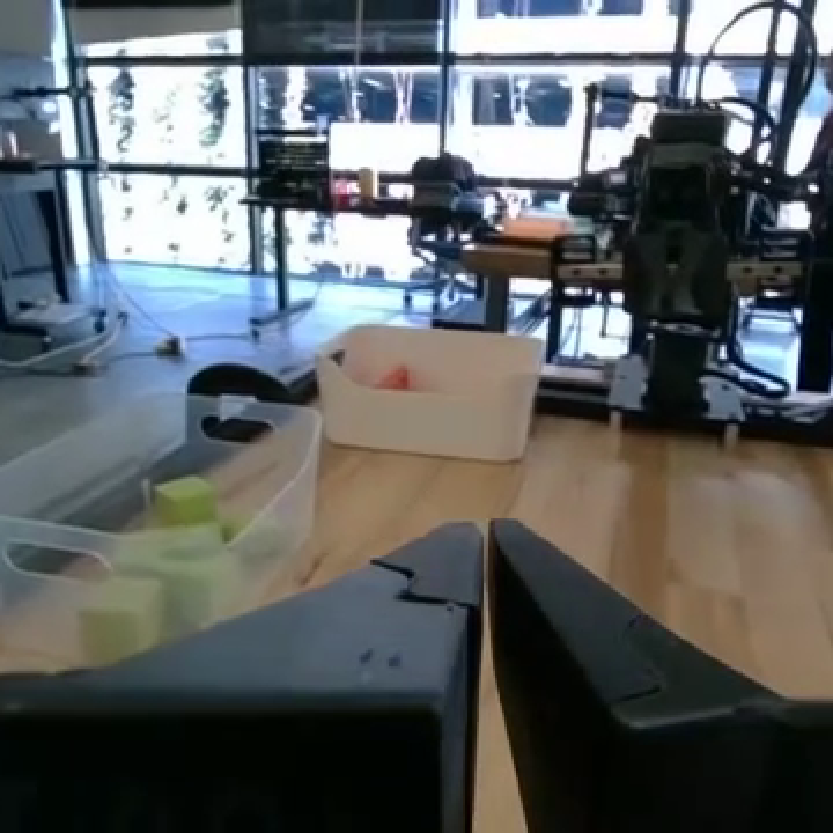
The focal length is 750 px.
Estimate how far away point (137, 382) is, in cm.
365.0
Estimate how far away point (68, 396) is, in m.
3.457
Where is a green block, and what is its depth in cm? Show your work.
Position in the image: (121, 616)
Edges: (79, 621), (163, 621)
Apparent size = 163 - 79 = 84 px
Actual size ≈ 4.3 cm
Depth = focal length · actual size / apparent size = 750 · 4.3 / 84 = 38.4 cm
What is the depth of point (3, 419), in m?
3.155
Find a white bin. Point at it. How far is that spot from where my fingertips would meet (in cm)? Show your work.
Where the fingertips would meet: at (484, 555), depth ≈ 11.0 cm
White bin: at (461, 417), depth ≈ 62.8 cm
Forward = object depth - fingertip depth = 62.8 - 11.0 = 51.8 cm
Right of the fingertips ≈ 2.9 cm
Down from the fingertips ≈ -2.5 cm
Distance = √(forward² + right² + down²) = √(51.8² + 2.9² + (-2.5)²) = 51.9 cm
